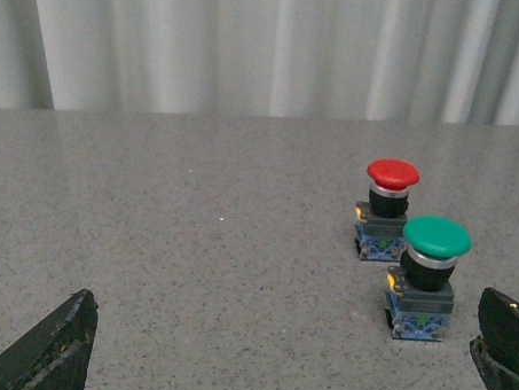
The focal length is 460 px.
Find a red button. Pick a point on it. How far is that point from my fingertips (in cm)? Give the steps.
Where the fingertips would meet: pixel (279, 297), depth ≈ 10.2 cm
Red button: pixel (391, 173), depth ≈ 33.6 cm
Ahead = object depth - fingertip depth = 33.6 - 10.2 = 23.4 cm
Right of the fingertips ≈ 10.3 cm
Down from the fingertips ≈ -4.1 cm
Distance = √(ahead² + right² + down²) = √(23.4² + 10.3² + (-4.1)²) = 25.9 cm
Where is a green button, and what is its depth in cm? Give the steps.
Position in the image: (434, 236)
Edge pixels: (406, 237), (469, 237)
Span in the image = 469 - 406 = 63 px
Physical span ≈ 3.5 cm
Depth = focal length · physical span / span in the image = 460 · 3.5 / 63 = 25.6 cm
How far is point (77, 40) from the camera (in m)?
0.63
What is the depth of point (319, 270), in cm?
35.7
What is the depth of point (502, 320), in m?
0.09
